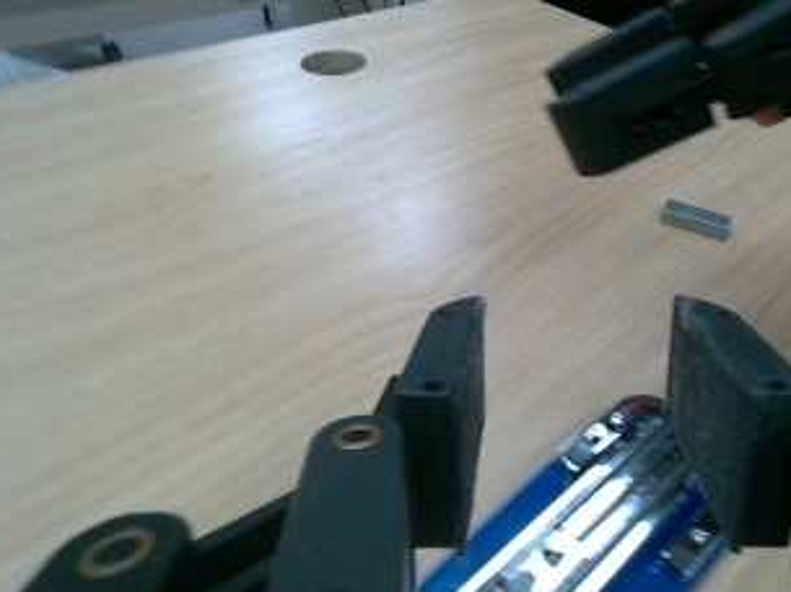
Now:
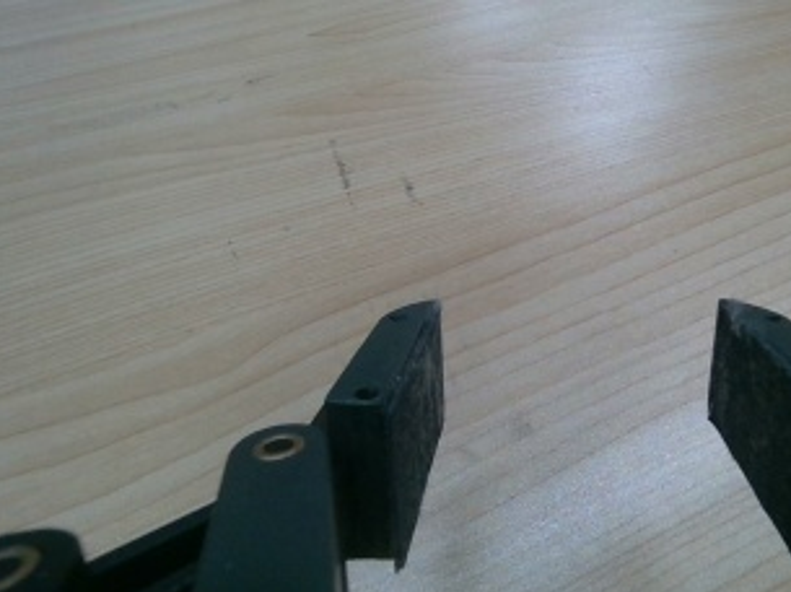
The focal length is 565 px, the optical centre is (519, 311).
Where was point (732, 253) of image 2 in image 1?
out of view
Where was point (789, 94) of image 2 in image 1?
[129, 380]
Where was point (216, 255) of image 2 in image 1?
out of view
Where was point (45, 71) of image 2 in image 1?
out of view
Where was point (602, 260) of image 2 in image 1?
out of view
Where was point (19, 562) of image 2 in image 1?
on the gripper
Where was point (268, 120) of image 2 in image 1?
out of view
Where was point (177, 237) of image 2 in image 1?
out of view
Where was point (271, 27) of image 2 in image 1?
out of view
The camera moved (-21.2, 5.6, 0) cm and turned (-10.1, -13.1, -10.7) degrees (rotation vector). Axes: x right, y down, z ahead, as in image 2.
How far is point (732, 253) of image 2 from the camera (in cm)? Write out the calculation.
In image 1: out of view, so can't triangulate
Depth ≈ 19.0 cm
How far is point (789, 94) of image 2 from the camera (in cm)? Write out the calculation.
In image 1: (129, 380)
Lens distortion: small
Corrected for the turn = (129, 380) rotated by (10.1, 13.1, 10.7) degrees = (298, 224)
Shift in x = 298 − 789 = -491 px
Pixels from centre = 298 − 519 = -221 px
Depth = (focal length × move right − pixels from centre × move ahead) ÷ shift = (565 × (-21.2) − (-221) × 0) ÷ (-491) = (-11978 − 0) ÷ (-491) = -11978 ÷ (-491) = 24.4 cm
